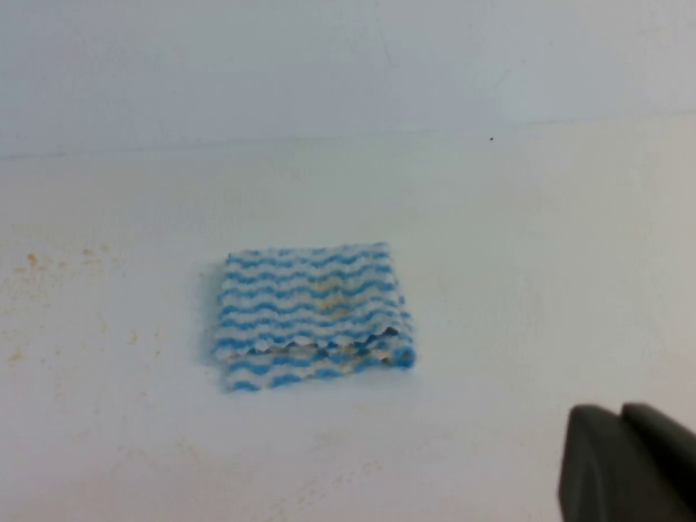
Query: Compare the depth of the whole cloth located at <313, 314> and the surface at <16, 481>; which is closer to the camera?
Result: the surface at <16, 481>
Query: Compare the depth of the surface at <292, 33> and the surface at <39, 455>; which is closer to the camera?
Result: the surface at <39, 455>
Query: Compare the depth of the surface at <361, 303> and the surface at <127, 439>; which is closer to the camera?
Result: the surface at <127, 439>
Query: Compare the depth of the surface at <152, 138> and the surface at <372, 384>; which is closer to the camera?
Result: the surface at <372, 384>
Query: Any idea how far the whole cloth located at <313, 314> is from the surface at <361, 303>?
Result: around 2.9 cm
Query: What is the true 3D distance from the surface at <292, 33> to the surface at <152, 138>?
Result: around 15.0 cm
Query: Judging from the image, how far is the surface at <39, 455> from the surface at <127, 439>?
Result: around 4.0 cm
